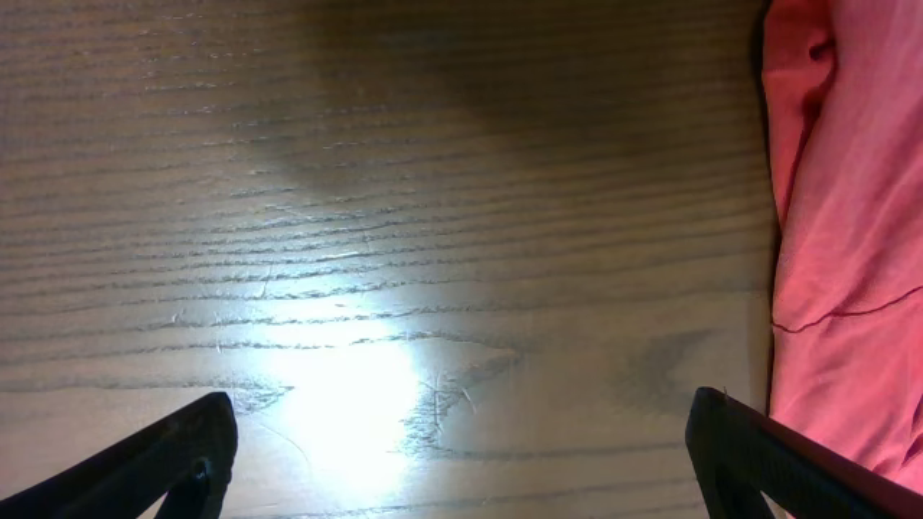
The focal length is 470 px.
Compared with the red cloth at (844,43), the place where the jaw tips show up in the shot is lower.
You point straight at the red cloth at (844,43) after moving 112 mm right and 72 mm up.
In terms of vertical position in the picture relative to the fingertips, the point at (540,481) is further down.
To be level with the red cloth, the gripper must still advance 77 mm.
